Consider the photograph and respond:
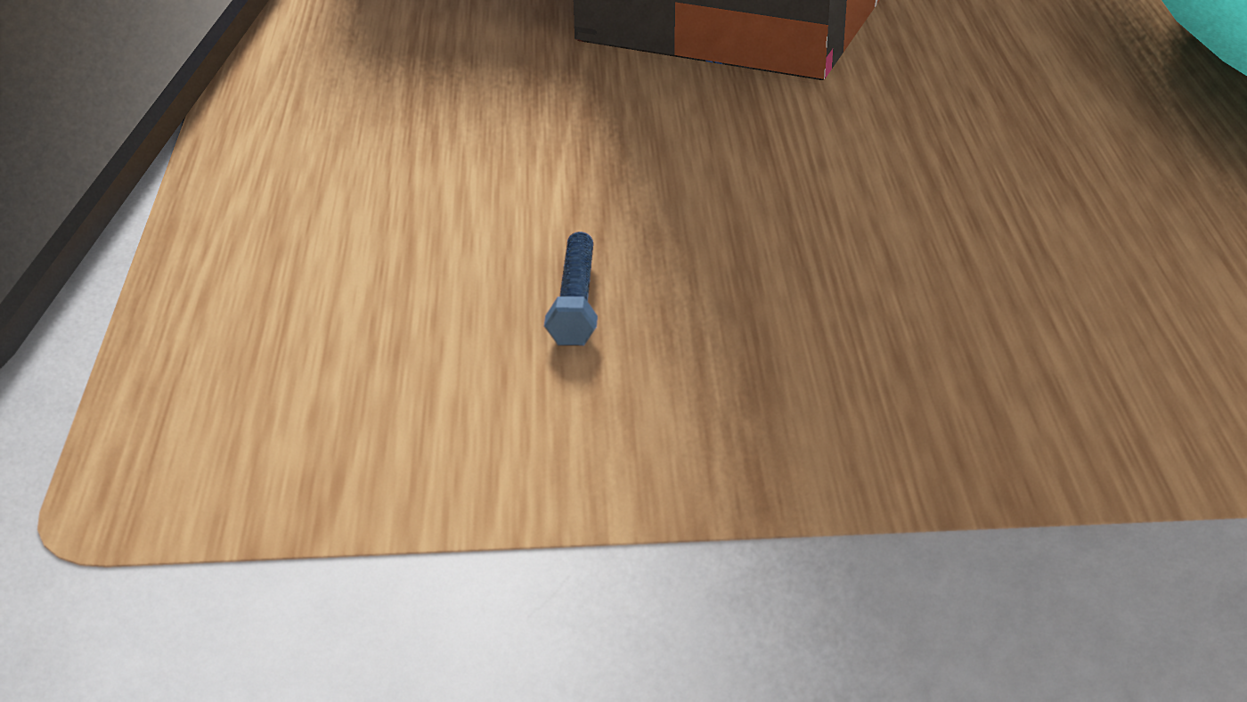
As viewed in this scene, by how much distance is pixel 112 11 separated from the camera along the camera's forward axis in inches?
14.74

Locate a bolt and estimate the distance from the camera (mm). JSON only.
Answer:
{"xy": [573, 301], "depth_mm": 277}

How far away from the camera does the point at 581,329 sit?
0.278m

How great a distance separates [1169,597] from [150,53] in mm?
240

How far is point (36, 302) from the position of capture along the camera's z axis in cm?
28.4

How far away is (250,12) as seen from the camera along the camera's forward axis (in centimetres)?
38.6

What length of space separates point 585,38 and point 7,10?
0.132 m

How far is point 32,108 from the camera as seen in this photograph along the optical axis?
33.5cm

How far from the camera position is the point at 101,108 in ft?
1.097

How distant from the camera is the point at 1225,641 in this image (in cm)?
22.2

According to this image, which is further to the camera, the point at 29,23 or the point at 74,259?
the point at 29,23

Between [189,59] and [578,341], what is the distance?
129 mm

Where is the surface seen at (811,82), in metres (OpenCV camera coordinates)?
(0.042, -0.059, 0.362)

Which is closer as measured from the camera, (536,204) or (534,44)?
(536,204)

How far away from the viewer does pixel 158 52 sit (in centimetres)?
35.6

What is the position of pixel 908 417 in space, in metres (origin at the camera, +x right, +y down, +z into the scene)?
(0.046, 0.011, 0.263)

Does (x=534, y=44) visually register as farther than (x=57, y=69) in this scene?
Yes

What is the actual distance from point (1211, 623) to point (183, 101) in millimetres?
231
